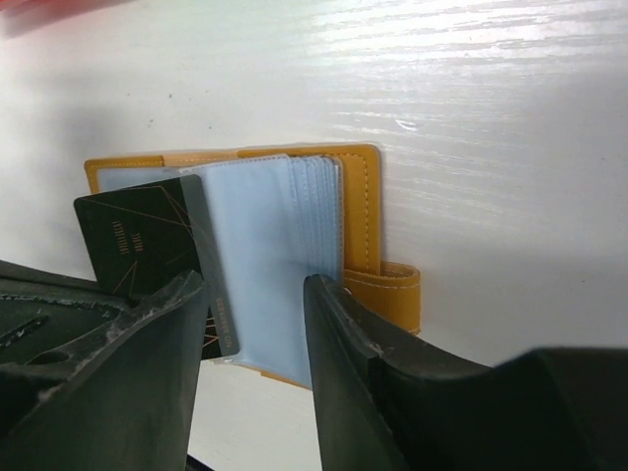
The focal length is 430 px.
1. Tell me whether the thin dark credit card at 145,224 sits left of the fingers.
yes
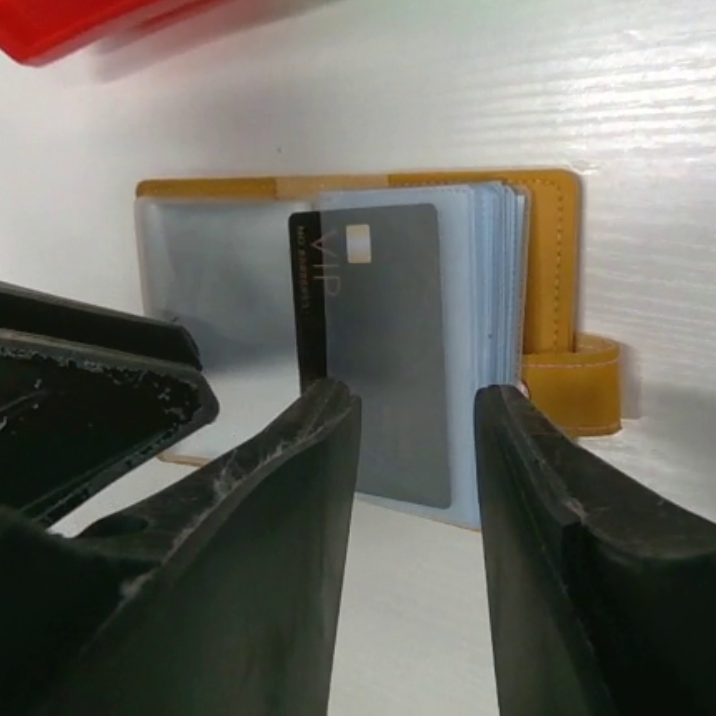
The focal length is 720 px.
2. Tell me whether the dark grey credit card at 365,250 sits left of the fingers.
yes
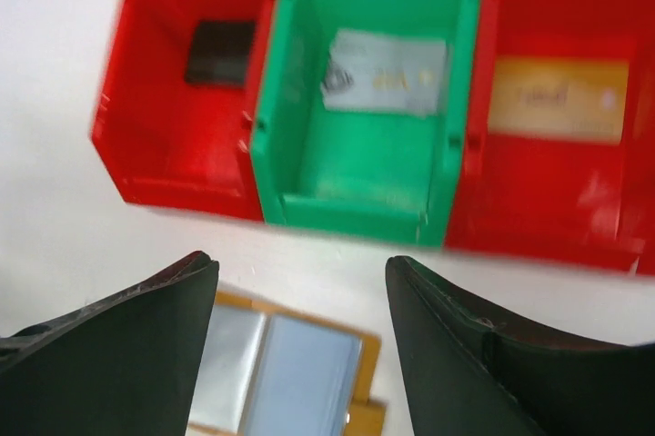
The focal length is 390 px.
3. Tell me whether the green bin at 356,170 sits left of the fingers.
no
